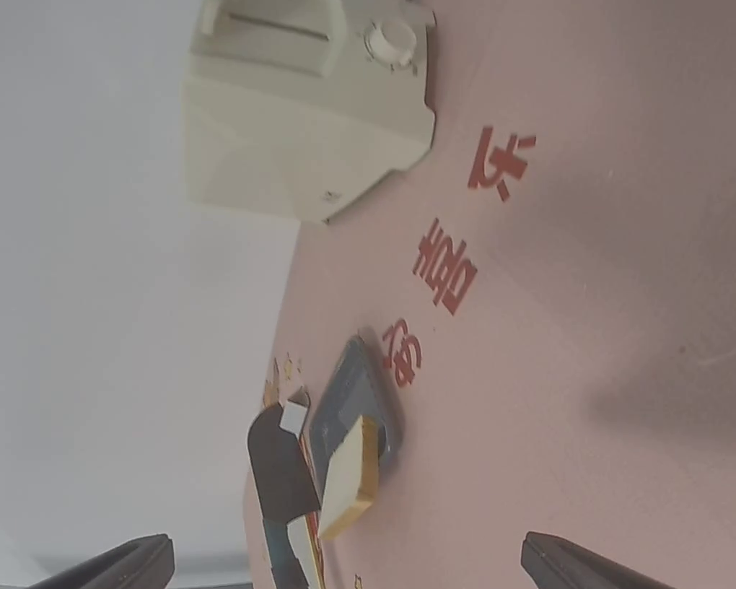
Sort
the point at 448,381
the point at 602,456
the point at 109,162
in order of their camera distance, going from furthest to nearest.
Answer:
1. the point at 109,162
2. the point at 448,381
3. the point at 602,456

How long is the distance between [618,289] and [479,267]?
0.264 feet

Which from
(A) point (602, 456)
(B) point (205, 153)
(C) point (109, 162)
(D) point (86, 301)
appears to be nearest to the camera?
(A) point (602, 456)

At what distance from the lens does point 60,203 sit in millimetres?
407

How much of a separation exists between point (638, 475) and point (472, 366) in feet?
0.32

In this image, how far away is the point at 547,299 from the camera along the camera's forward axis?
0.478 feet

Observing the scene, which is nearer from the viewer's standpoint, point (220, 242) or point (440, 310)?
point (440, 310)

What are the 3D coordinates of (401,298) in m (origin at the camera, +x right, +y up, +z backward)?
(0.023, -0.002, -0.261)

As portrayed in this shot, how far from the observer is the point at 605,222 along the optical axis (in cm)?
12.5

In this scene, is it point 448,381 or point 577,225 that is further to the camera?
point 448,381

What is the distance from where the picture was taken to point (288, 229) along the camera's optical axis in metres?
0.54

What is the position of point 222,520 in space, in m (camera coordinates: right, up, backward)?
(-0.451, -0.685, -0.973)

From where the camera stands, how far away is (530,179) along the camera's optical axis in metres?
0.16

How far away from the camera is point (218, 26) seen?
19.6 cm

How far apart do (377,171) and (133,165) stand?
0.34 meters

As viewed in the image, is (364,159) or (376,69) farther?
(364,159)

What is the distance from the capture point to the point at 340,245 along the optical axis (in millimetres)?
379

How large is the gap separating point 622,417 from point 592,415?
12mm

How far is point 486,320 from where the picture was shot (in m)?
0.18

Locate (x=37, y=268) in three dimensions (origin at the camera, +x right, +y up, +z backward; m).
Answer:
(-0.477, 0.057, -0.437)

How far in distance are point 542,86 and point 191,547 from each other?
1.48m

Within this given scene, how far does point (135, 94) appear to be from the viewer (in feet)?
1.24

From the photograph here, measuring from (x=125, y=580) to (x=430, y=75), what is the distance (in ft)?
1.03
